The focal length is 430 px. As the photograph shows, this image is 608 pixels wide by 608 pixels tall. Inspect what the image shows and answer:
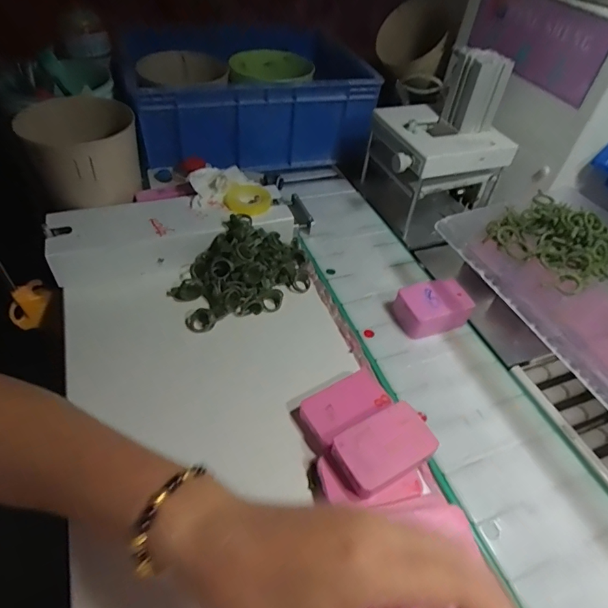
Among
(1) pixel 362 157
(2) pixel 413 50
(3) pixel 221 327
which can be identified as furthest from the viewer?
(2) pixel 413 50

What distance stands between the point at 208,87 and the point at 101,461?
0.42 m

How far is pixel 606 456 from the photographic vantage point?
36.6 centimetres

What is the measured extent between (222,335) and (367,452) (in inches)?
9.36

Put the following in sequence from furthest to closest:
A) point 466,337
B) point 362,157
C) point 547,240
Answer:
point 362,157 → point 466,337 → point 547,240

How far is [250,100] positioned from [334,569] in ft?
1.71

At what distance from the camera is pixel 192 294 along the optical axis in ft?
1.46

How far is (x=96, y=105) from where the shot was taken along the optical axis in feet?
1.46

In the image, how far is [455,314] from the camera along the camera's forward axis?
0.42 metres

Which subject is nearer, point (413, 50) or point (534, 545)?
point (534, 545)

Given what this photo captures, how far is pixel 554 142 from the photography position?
1.586 ft

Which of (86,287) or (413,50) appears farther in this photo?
(413,50)

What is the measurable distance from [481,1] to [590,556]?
59.9 centimetres

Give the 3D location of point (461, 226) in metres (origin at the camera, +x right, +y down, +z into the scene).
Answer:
(0.150, -0.074, 0.412)

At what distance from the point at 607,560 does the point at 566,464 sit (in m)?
0.07

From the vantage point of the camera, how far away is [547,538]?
1.020 feet

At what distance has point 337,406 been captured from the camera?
35.7cm

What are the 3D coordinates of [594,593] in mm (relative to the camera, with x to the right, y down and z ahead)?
(194, 194, 289)

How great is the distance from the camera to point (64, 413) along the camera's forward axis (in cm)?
27.4

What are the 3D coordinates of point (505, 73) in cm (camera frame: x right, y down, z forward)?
(22.2, -25.4, 47.6)

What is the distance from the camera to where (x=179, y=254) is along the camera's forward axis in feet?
1.52

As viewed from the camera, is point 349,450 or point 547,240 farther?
point 547,240

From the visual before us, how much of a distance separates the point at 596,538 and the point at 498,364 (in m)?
0.15
